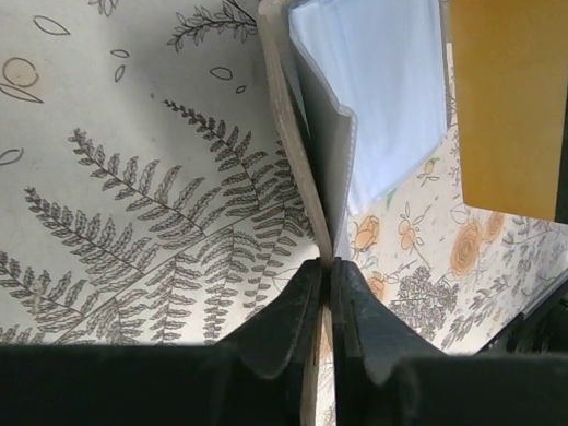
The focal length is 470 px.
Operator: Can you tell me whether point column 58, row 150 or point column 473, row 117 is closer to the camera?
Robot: point column 58, row 150
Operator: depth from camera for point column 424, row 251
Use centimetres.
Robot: 27.7
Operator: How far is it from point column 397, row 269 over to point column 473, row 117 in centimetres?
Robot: 12.4
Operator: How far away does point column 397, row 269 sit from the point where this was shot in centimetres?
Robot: 26.2
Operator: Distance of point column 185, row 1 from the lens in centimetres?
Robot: 14.6
